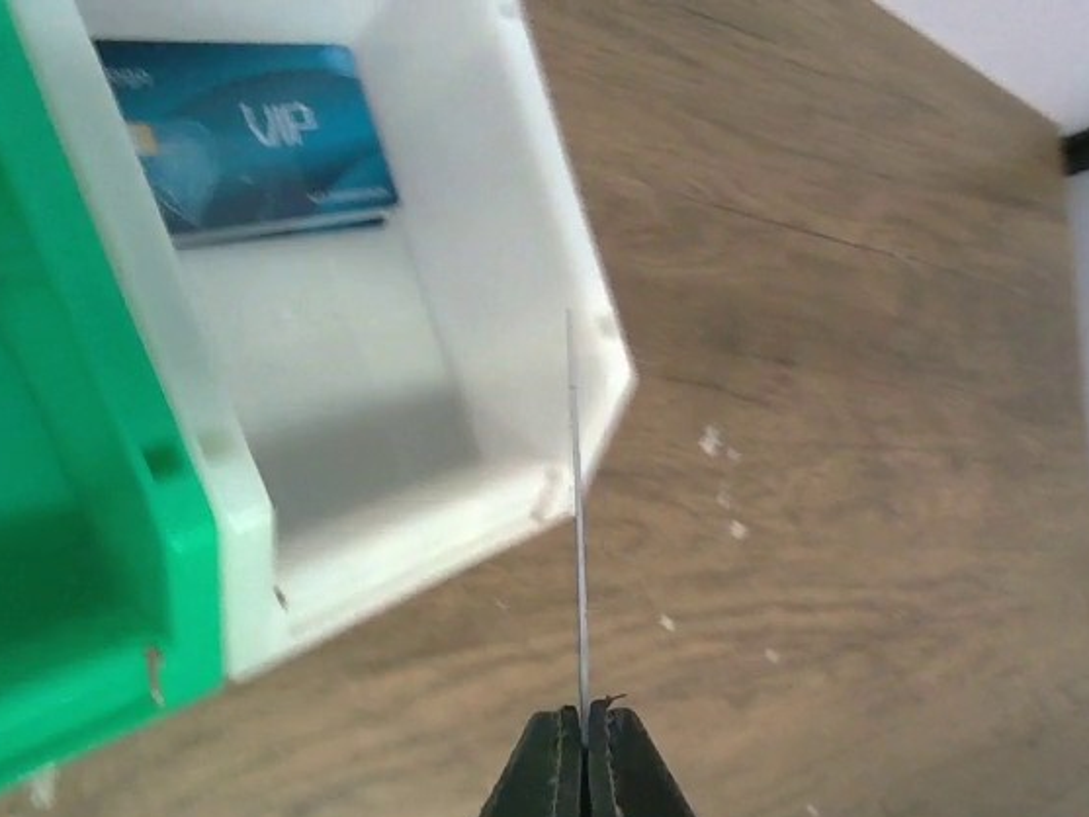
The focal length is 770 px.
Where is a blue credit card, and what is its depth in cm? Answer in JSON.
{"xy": [253, 135], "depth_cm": 22.5}
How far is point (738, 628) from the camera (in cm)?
36.3
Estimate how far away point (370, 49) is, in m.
0.24
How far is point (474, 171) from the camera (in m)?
0.23
